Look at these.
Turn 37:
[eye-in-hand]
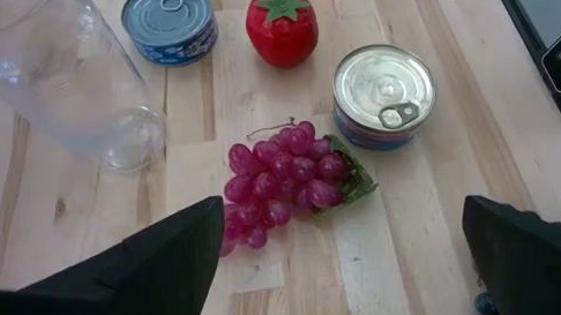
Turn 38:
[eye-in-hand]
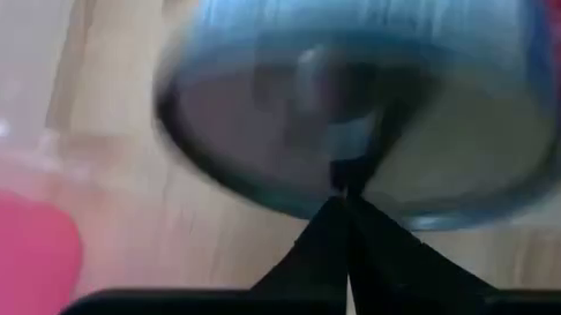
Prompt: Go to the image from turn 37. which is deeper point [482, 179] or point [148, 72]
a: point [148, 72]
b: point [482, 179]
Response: a

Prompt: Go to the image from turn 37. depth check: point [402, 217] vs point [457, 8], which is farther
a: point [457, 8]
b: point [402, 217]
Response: a

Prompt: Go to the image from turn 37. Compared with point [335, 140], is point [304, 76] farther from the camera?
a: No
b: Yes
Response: b

